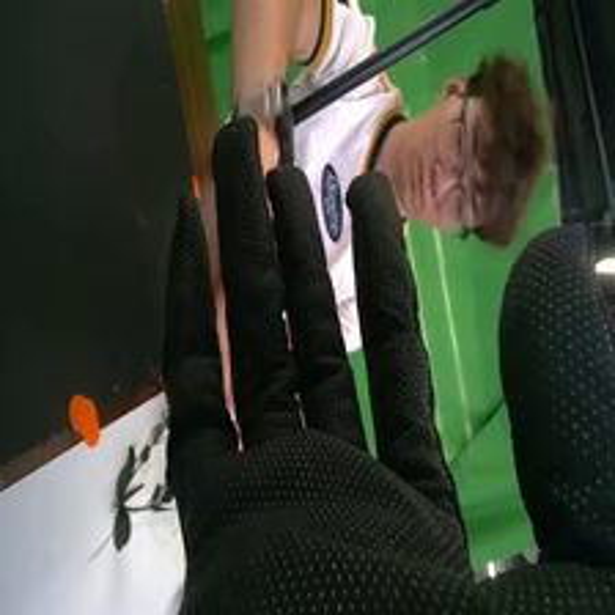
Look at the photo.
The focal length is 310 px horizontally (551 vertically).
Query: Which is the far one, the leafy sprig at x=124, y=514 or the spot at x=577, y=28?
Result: My answer is the spot at x=577, y=28.
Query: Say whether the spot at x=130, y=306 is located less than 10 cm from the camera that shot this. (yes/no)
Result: No.
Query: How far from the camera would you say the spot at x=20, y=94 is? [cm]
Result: That's 18.9 cm.
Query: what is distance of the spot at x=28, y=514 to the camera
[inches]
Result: 6.2 in, roughly.
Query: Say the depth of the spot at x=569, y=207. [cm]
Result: Somewhere near 209.3 cm.
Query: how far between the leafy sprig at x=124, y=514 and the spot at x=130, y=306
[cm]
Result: Estimated: 9.0 cm.
